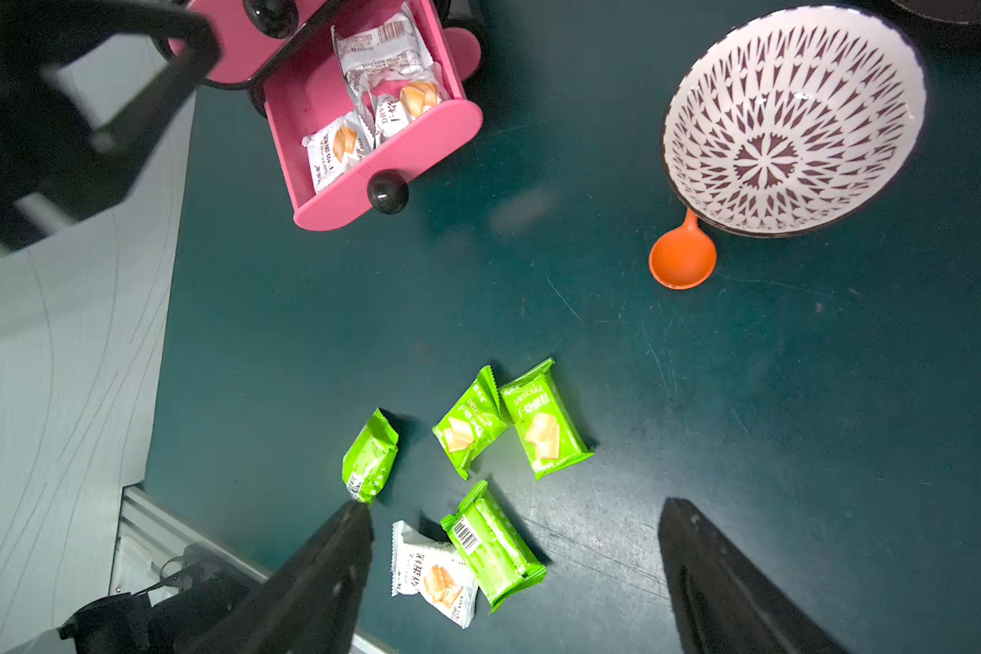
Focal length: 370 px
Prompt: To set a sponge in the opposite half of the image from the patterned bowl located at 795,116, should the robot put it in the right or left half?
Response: Left

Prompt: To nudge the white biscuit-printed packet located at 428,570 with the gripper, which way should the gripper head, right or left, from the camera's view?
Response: Left

